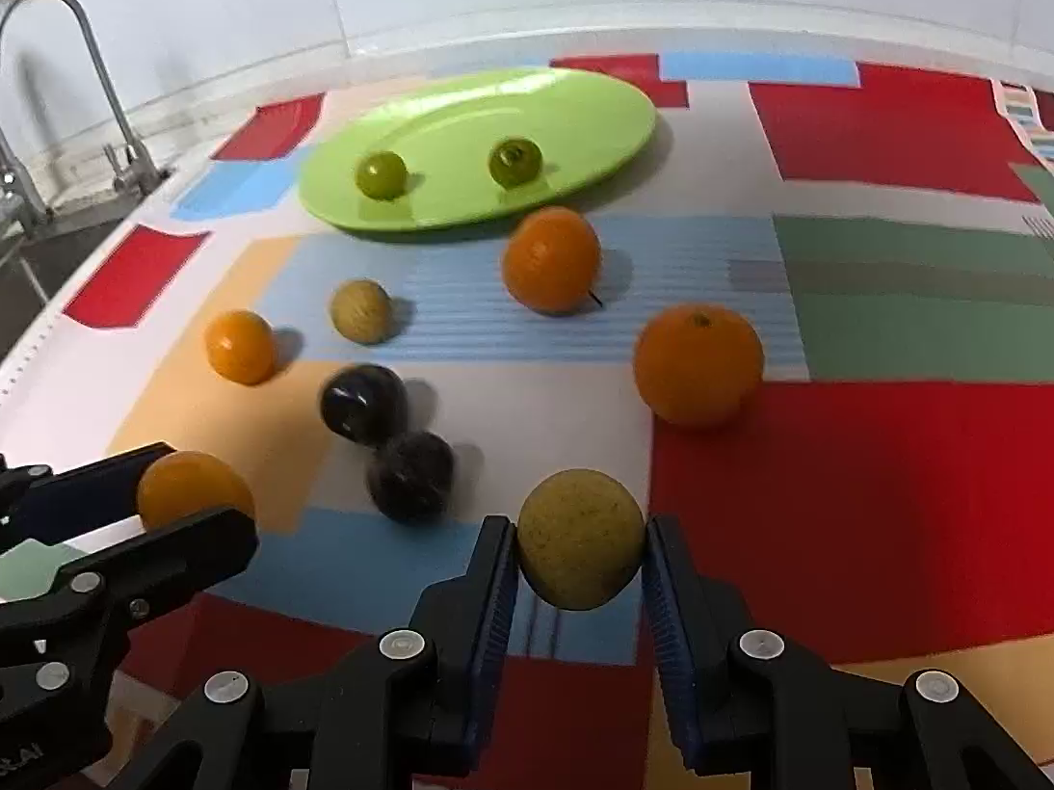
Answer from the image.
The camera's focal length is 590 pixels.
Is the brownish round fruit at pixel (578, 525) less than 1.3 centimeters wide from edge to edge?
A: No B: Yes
A
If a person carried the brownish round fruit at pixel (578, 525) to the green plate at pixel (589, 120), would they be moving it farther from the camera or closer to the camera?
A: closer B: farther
B
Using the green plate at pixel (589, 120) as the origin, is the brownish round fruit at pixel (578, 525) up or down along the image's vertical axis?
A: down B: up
A
